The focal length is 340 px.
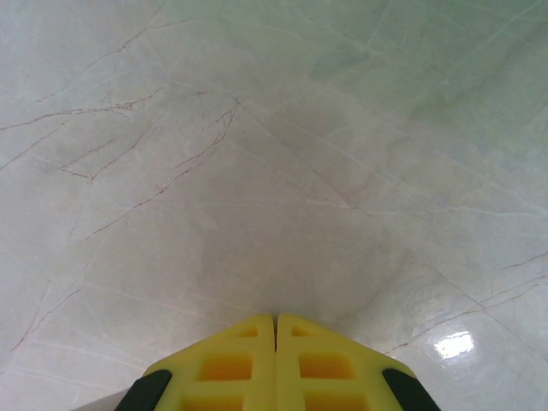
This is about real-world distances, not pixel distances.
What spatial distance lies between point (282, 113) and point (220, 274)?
0.151 feet

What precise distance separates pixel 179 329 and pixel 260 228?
38mm

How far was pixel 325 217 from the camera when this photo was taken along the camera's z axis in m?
0.088

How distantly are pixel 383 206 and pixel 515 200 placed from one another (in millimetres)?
33

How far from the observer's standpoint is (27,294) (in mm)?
97

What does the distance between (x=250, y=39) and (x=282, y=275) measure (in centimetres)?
6.1

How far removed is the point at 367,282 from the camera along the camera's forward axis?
0.091m

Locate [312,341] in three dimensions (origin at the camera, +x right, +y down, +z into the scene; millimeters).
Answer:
(9, 30, 74)

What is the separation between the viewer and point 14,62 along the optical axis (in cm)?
8.6

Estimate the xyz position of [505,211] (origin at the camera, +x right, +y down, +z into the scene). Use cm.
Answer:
(6.1, 0.1, 8.6)

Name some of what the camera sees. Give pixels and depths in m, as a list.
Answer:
- table (454, 345): 0.092 m

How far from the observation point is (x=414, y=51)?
0.080m

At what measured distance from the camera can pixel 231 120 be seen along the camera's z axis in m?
0.085

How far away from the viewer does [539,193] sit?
0.277 feet

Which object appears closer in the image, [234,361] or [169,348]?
[234,361]

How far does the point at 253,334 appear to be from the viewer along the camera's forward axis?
8.1 centimetres
